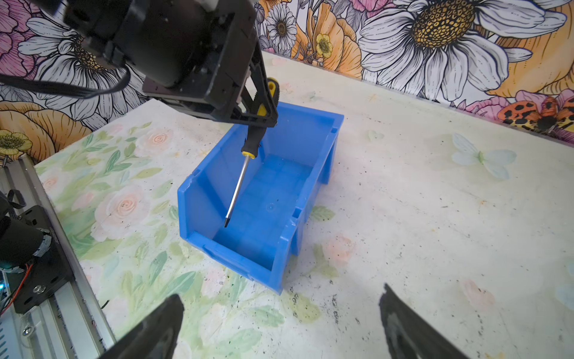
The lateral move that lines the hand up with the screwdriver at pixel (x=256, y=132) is 2.4 cm to the left.
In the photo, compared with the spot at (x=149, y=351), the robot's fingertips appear higher.
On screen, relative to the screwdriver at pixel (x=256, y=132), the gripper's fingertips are lower.
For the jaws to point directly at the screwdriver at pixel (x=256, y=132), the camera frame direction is up.
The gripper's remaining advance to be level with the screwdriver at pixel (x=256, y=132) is 14.7 cm.
